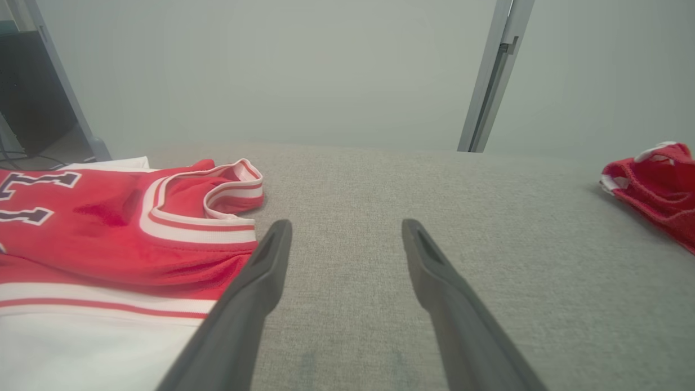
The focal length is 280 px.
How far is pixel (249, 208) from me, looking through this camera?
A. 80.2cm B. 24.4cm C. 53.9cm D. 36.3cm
B.

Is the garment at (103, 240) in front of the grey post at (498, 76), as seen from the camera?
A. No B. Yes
B.

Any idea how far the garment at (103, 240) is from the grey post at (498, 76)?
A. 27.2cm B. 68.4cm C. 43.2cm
B.

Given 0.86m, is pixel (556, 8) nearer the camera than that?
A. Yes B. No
A.

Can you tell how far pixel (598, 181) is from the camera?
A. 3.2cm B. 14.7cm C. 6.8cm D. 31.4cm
D.

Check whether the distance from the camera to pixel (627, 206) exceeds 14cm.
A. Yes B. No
A.

